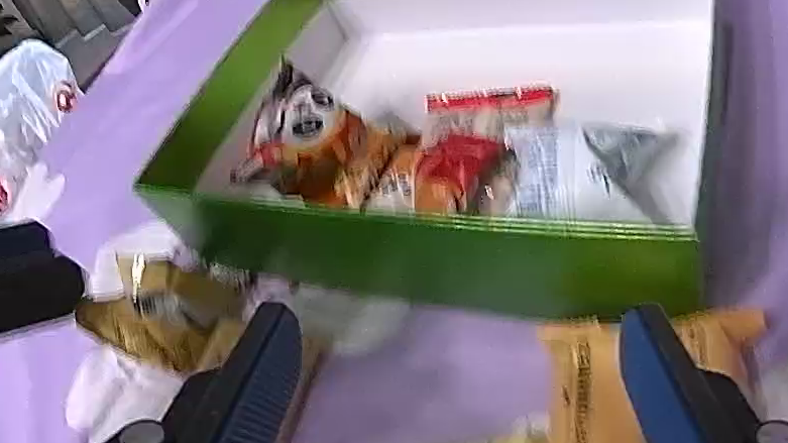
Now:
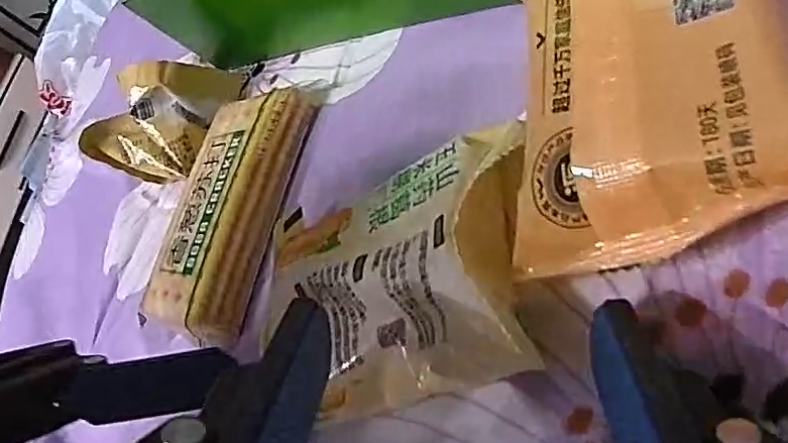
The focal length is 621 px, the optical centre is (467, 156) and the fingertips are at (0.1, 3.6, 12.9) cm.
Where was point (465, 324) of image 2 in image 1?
out of view
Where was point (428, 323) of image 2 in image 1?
out of view
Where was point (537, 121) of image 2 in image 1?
out of view
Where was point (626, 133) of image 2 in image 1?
out of view
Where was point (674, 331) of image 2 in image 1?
out of view
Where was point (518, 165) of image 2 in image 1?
out of view
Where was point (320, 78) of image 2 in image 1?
[325, 324]
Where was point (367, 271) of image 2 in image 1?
out of view
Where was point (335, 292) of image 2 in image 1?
out of view
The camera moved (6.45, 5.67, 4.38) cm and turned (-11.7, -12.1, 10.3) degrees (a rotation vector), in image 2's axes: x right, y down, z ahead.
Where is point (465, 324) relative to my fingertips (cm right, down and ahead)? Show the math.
In image 1: out of view, so can't triangulate
Estimated depth ≈ 12.7 cm
Right of the camera = (x - centre x) · depth / focal length = (465 - 467) · 12.7 / 621 = 0.0 cm
Down from the camera = (y - centre y) · depth / focal length = (324 - 156) · 12.7 / 621 = 3.4 cm
From the fingertips = (right, down, depth) - fingertips = (0.0, 3.4, 12.7) - (0.1, 3.6, 12.9) = (-0.1, -0.2, -0.2) cm
Would closing now pinch that exact spot? yes
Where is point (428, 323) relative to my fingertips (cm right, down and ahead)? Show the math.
In image 1: out of view, so can't triangulate
Estimated depth ≈ 13.3 cm
Right of the camera = (x - centre x) · depth / focal length = (428 - 467) · 13.3 / 621 = -0.8 cm
Down from the camera = (y - centre y) · depth / focal length = (323 - 156) · 13.3 / 621 = 3.6 cm
From the fingertips = (right, down, depth) - fingertips = (-0.8, 3.6, 13.3) - (0.1, 3.6, 12.9) = (-0.9, 0.0, 0.4) cm
Would closing now pinch that exact spot? yes
